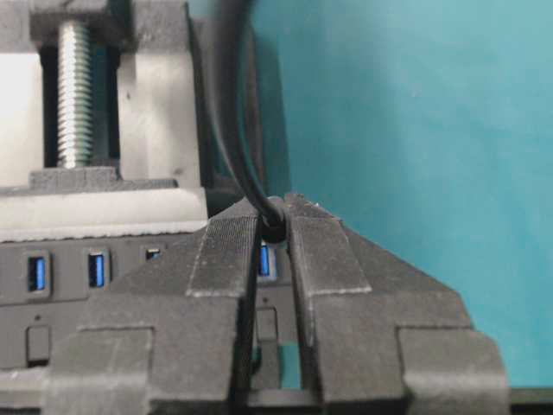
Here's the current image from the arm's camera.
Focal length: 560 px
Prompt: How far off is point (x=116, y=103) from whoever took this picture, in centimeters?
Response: Roughly 26.2 cm.

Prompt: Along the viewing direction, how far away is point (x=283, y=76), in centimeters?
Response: Estimated at 29.1 cm.

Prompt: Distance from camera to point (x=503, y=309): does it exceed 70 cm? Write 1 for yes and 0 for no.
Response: 0

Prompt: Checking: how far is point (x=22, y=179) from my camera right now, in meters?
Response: The camera is 0.233 m from point (x=22, y=179).

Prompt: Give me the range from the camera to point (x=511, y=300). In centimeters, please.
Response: Point (x=511, y=300) sits about 28.8 cm away.

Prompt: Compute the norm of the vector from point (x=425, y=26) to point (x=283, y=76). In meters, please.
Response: Best guess: 0.084 m.

